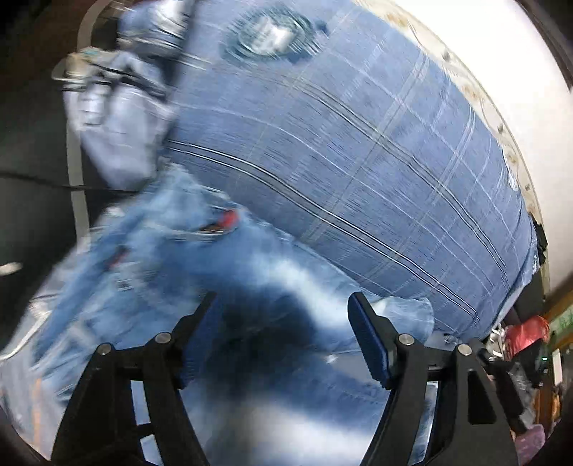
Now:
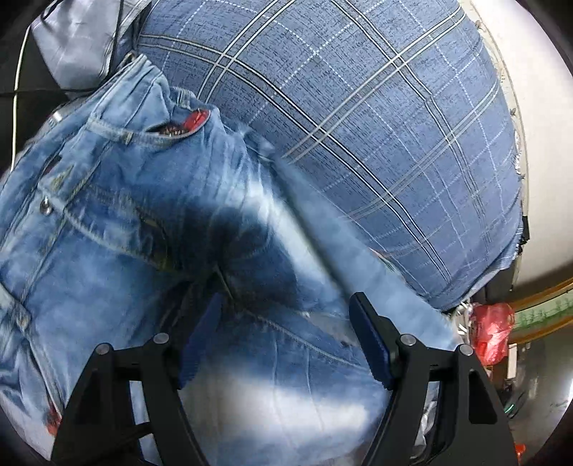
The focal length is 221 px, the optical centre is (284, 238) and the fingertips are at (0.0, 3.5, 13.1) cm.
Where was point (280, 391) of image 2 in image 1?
[309, 425]
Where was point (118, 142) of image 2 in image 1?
[176, 240]
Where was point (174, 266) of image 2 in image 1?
[227, 328]
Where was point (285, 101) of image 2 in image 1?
[295, 194]
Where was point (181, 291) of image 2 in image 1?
[232, 345]
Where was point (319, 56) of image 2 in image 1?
[314, 151]
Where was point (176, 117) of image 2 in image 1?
[215, 217]
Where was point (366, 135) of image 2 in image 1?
[365, 208]
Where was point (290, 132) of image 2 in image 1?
[303, 218]
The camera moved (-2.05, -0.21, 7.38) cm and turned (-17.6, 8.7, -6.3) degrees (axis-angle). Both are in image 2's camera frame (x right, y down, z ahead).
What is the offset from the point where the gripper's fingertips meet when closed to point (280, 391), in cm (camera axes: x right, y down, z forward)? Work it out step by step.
In image 1: (309, 425)
Lens distortion: too large to triangulate
Depth by eye ≈ 19.9 cm
Right of the camera ≈ -0.5 cm
Down from the camera ≈ 16.8 cm
From the fingertips = (right, down, depth) - fingertips = (-0.5, 16.8, 19.9) - (0.0, 3.5, 13.1) = (-0.5, 13.3, 6.8) cm
Between the fingers? no
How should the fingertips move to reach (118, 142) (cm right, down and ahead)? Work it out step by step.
In image 1: (176, 240)
Lens distortion: too large to triangulate
Depth by eye ≈ 14.2 cm
Right of the camera ≈ -14.8 cm
Down from the camera ≈ -8.5 cm
From the fingertips = (right, down, depth) - fingertips = (-14.8, -8.5, 14.2) - (0.0, 3.5, 13.1) = (-14.8, -12.0, 1.1) cm
Between the fingers? no
